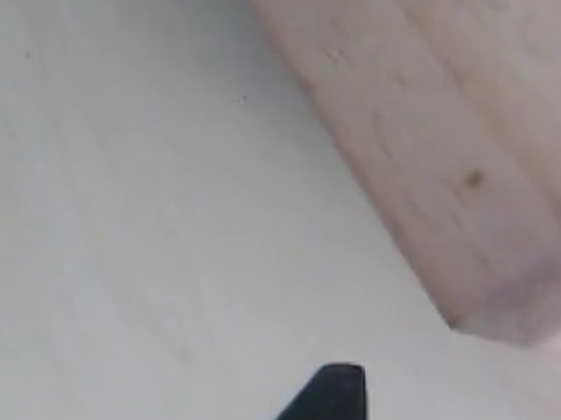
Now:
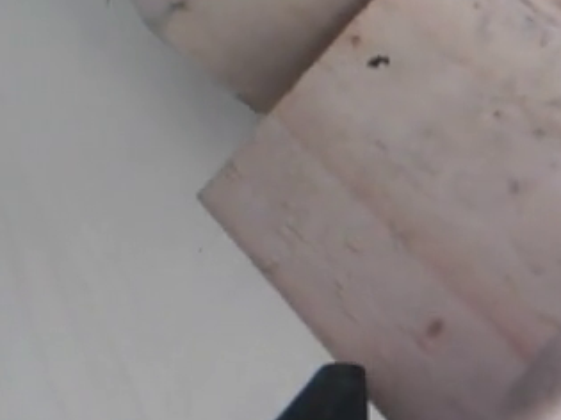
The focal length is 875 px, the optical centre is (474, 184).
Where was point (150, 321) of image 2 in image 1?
[186, 166]
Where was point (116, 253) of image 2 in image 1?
[150, 94]
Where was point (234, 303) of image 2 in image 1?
[275, 153]
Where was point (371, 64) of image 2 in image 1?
out of view
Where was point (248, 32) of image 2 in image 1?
out of view
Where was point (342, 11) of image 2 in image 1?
out of view
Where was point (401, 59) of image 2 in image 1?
out of view
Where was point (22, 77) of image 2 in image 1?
out of view
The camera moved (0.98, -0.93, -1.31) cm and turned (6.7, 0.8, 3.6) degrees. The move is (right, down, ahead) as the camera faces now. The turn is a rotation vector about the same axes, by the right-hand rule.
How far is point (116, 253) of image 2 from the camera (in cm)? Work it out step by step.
Same point in image 1: (150, 94)
Lens distortion: small
Without the rotation = (150, 94) rotated by (-6.7, -0.8, -3.6) degrees = (135, 217)
Parallax in y = 217 - 253 = -36 px
Pixels from centre = 217 - 184 = 33 px
Depth = (focal length * move down - pixels from centre * move ahead) / parallax = (875 * (-0.93) - 33 * (-1.31)) / (-36) = (-813.75 - (-43.23)) / (-36) = -770.52 / (-36) = 21.4 cm
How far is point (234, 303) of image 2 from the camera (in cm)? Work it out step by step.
Same point in image 1: (275, 153)
Lens distortion: small
Without the rotation = (275, 153) rotated by (-6.7, -0.8, -3.6) degrees = (263, 269)
Parallax in y = 269 - 303 = -34 px
Pixels from centre = 269 - 184 = 85 px
Depth = (focal length * move down - pixels from centre * move ahead) / parallax = (875 * (-0.93) - 85 * (-1.31)) / (-34) = (-813.75 - (-111.35)) / (-34) = -702.4 / (-34) = 20.7 cm
